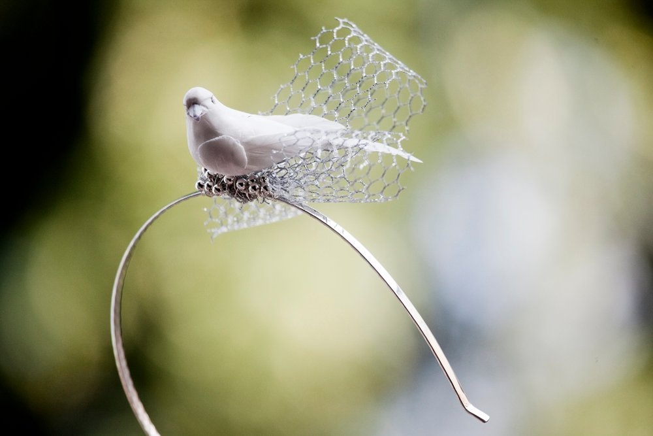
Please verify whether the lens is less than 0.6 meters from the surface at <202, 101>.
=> yes
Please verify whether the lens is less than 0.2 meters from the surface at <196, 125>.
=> no
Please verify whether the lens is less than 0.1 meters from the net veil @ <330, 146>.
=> no
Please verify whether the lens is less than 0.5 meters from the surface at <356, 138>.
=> yes
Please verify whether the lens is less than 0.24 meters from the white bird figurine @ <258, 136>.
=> no
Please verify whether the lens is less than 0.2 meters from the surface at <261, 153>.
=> no
